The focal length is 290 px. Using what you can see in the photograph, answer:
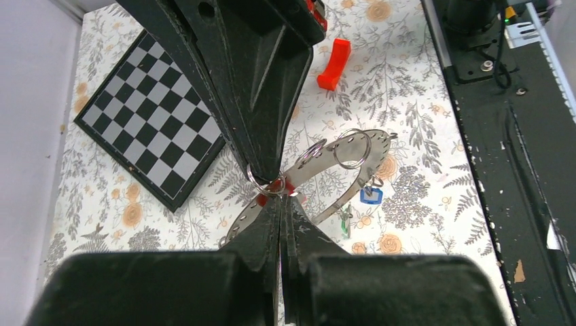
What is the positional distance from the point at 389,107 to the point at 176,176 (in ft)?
1.13

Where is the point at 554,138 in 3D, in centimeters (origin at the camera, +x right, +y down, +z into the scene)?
(32.3, -3.3, 35.2)

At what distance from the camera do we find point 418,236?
367mm

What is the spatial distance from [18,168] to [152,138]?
0.27 metres

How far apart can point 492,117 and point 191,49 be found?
39.9cm

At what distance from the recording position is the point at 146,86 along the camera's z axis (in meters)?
0.54

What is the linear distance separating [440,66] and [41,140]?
0.74m

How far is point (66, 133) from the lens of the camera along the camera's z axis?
59.9cm

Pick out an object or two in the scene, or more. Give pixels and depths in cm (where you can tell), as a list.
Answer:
- keyring (349, 166)
- red key (273, 186): 15.3 cm

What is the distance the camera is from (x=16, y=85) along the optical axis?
55.3 cm

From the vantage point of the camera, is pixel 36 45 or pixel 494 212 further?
pixel 36 45

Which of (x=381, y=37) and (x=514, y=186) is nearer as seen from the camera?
(x=514, y=186)

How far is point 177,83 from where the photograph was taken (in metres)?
0.52

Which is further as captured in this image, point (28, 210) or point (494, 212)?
point (28, 210)

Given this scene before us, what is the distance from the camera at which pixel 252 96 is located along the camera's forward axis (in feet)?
0.46

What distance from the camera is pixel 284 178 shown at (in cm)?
15.8

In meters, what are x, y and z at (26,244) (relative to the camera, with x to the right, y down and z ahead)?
(-0.475, 0.141, 0.522)

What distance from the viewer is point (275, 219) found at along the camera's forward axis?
0.11 metres
